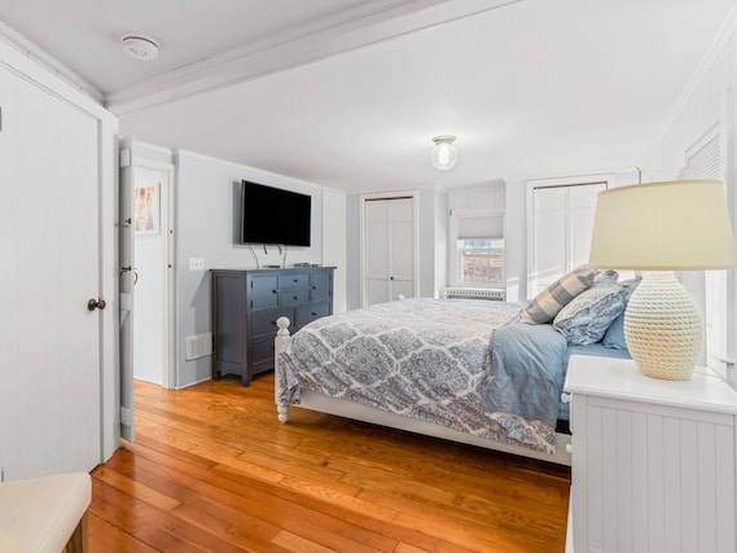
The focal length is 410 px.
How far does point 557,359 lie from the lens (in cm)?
209

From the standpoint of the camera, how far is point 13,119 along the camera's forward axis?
1.70m

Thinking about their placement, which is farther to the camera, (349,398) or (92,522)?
(349,398)

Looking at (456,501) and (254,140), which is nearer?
(456,501)

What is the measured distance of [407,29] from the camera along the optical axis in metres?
1.72

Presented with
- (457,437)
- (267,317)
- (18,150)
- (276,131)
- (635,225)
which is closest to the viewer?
(635,225)

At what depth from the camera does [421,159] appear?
4260mm

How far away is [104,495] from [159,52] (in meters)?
2.23

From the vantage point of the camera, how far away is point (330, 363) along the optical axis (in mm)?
2682

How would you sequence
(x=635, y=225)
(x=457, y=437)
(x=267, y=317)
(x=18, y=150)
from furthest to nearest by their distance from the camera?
(x=267, y=317) > (x=457, y=437) > (x=18, y=150) > (x=635, y=225)

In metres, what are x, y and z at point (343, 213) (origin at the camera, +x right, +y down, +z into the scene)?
(-0.38, -0.97, 6.26)

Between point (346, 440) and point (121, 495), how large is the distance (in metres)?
1.26

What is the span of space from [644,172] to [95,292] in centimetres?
499

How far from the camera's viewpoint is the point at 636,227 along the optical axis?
4.24 feet

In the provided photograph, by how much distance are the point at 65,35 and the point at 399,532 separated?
272 centimetres

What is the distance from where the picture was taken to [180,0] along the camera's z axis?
1.65m

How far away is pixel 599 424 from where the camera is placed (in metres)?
1.34

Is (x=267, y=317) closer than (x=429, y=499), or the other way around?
(x=429, y=499)

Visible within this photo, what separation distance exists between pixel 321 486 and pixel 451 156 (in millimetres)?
2620

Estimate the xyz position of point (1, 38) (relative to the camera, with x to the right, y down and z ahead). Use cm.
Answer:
(-167, -109, 184)

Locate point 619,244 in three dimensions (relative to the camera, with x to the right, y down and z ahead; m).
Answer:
(0.80, -0.10, 1.32)

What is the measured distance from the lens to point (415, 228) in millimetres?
5845

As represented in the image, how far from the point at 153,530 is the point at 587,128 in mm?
3833
